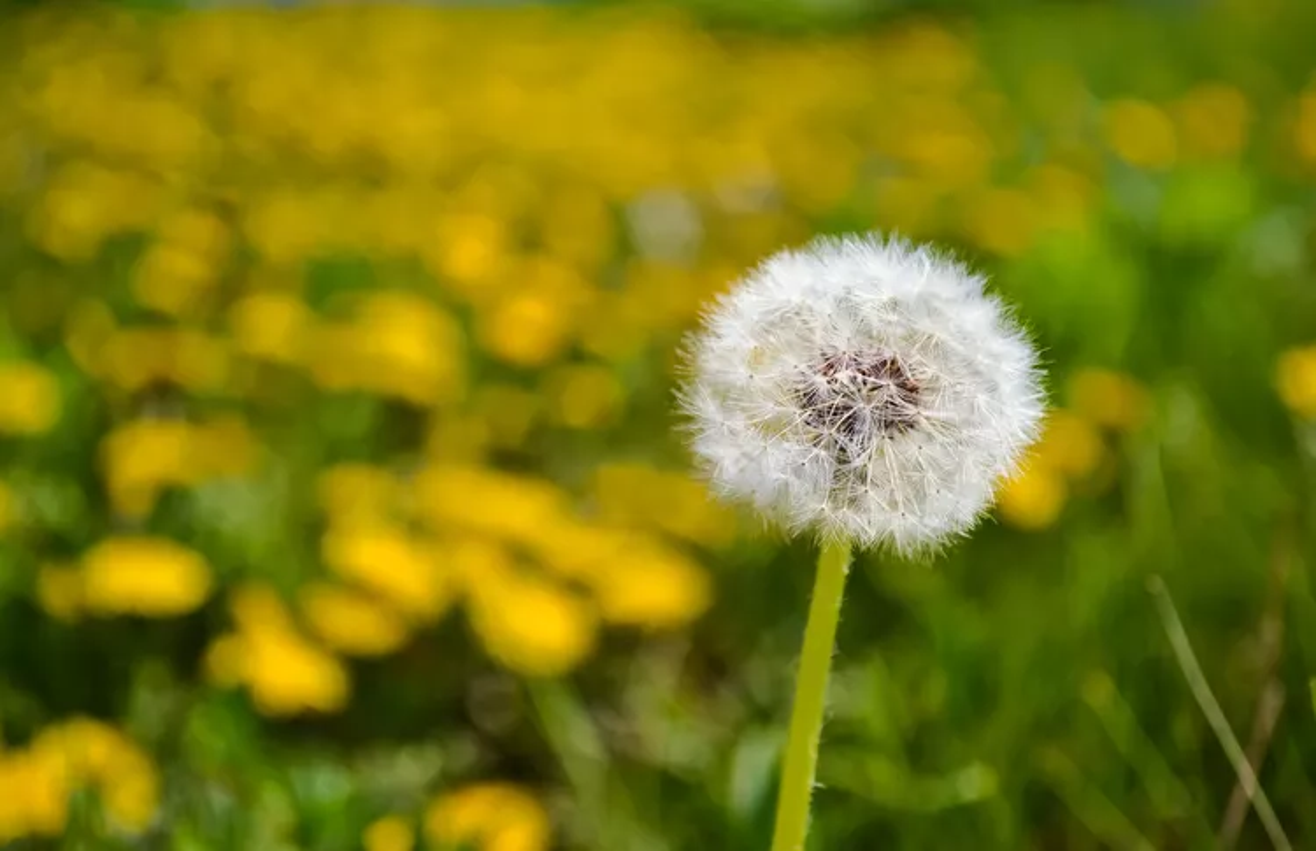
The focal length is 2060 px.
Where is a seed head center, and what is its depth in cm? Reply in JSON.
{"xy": [860, 397], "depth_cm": 26.0}
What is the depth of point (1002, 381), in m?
0.267
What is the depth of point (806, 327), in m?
0.268
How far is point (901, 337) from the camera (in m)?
0.267
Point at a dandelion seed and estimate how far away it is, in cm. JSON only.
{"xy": [862, 392], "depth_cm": 26.0}
